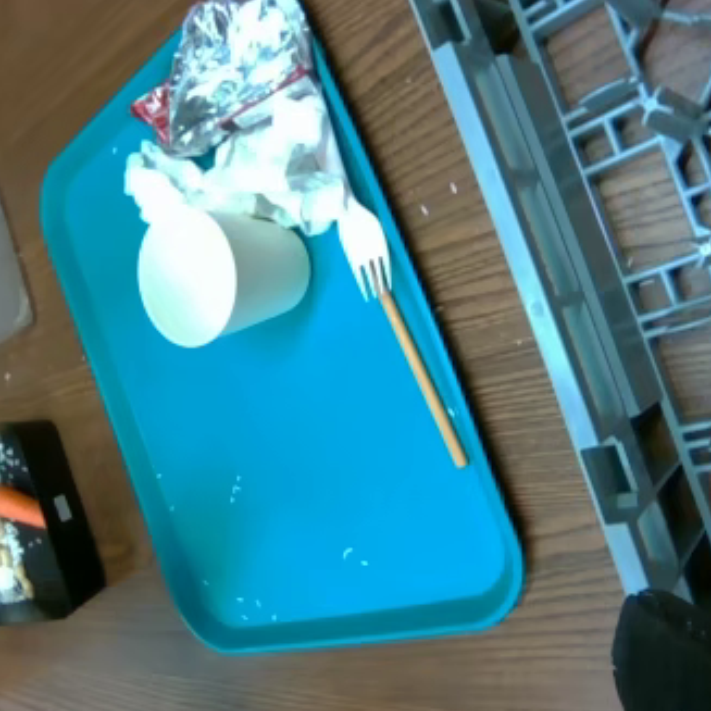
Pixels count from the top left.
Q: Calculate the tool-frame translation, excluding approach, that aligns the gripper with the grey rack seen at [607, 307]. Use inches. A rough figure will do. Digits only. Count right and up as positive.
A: (5, -1)
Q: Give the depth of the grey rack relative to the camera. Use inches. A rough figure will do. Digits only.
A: 12
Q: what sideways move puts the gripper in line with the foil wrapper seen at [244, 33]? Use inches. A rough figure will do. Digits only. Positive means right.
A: -1
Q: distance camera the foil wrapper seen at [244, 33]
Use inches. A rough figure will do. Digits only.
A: 16
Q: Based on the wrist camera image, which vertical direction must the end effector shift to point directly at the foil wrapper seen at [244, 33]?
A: up
